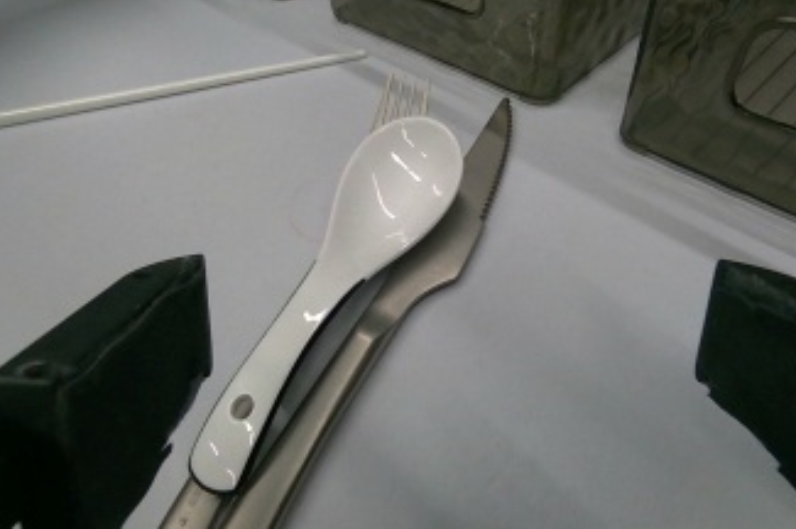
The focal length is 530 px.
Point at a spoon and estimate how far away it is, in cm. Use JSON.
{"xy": [400, 180], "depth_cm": 18.5}
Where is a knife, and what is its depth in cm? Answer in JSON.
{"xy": [429, 268], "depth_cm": 17.7}
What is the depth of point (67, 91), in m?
0.29
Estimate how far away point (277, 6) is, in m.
0.33
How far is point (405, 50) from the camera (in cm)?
27.2
